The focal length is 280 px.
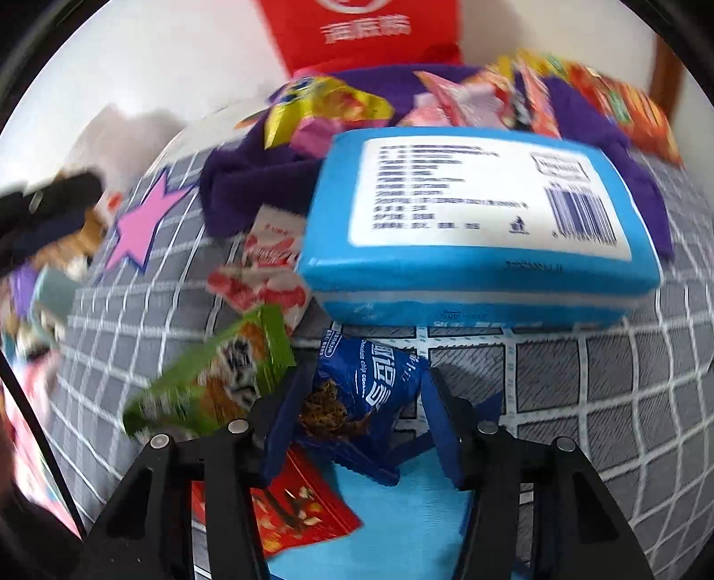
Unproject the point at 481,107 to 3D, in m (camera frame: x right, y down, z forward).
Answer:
(0.082, -0.124, 0.142)

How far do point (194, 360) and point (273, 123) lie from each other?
0.175 meters

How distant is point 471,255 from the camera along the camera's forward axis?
0.271 feet

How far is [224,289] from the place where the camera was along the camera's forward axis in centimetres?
14.3

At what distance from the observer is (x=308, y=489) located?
8.9cm

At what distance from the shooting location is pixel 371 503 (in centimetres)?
9.4

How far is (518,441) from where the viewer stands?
0.063 m

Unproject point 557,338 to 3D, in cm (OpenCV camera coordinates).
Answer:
(9.9, 2.3, 10.9)

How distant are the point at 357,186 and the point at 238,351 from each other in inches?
3.29

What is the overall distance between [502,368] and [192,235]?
0.797ft

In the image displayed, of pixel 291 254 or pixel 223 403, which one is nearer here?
pixel 223 403

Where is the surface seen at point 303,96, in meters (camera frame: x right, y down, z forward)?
(-0.039, -0.142, 0.165)

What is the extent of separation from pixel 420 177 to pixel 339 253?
0.044 meters

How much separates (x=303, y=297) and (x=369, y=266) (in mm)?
58

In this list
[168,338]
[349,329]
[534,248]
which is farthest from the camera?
[168,338]

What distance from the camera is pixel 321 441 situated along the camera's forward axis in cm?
9.0

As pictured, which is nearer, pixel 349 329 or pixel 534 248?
pixel 534 248

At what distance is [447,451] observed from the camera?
6.9 cm

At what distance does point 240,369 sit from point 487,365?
0.356 feet

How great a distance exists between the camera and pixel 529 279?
0.082 m

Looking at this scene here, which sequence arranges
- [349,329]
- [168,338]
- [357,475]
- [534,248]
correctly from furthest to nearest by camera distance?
1. [168,338]
2. [349,329]
3. [357,475]
4. [534,248]

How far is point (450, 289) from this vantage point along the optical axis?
0.094 metres
